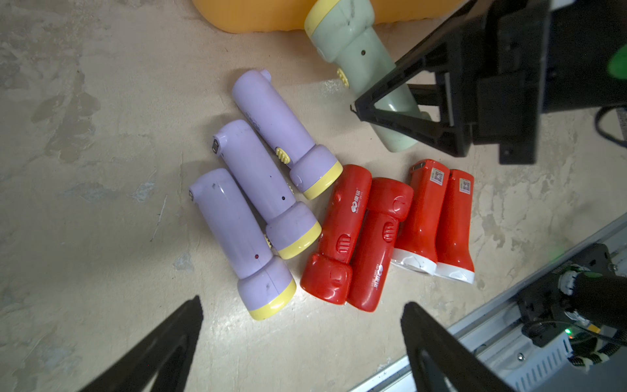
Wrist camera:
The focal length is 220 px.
Query: Tell me whether the red flashlight at 390,193 is left or right of the end effector.
Result: right
Query: In the wrist camera image, does the gripper need to move up or down to point straight at the lilac flashlight at 314,165?
Result: up
Query: What's the approach-axis offset to the lilac flashlight at 314,165 from the fingertips?
Result: 12.0 cm
Query: Would the red flashlight at 390,193 remain out ahead of the end effector after it moves 6 cm forward?
Result: yes
Query: what sideways move puts the gripper in line with the lilac flashlight at 314,165?
Result: 0.9 cm right
